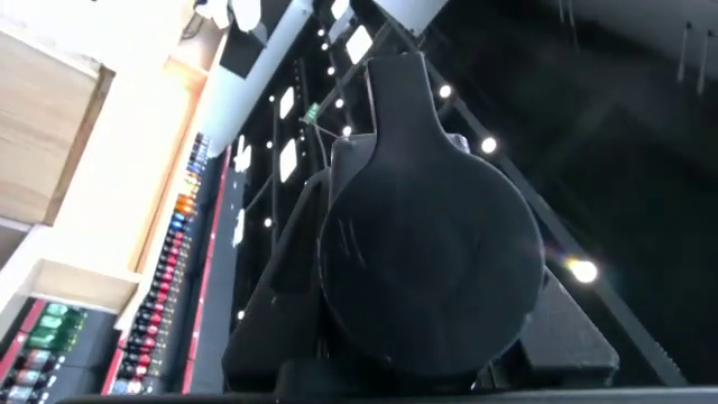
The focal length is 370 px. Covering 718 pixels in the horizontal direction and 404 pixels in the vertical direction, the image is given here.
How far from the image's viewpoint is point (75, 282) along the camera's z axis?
0.689 metres

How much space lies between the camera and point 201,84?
1.169 meters
